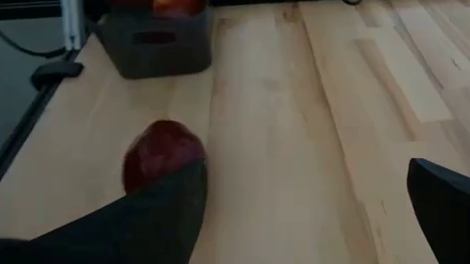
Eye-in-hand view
**Question:** what depth is the smoky grey basket near [152, 38] at
[1] 1751 millimeters
[2] 3762 millimeters
[3] 379 millimeters
[4] 815 millimeters
**Answer:** 3

**Question:** How much left-right adjustment before the fingers are lined up with the smoky grey basket near [152, 38]?
[1] 159 millimeters to the right
[2] 159 millimeters to the left
**Answer:** 2

